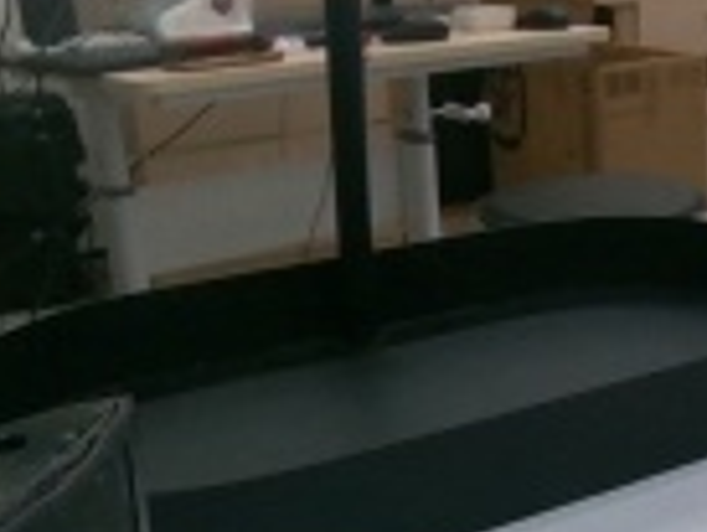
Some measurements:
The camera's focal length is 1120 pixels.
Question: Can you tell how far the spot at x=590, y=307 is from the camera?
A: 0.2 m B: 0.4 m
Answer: B

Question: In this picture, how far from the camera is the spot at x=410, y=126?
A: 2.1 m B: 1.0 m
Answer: A

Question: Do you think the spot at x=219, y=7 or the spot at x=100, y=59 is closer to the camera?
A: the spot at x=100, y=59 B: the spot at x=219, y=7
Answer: A

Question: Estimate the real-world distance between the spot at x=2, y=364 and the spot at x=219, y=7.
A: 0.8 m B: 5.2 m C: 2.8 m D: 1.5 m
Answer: D

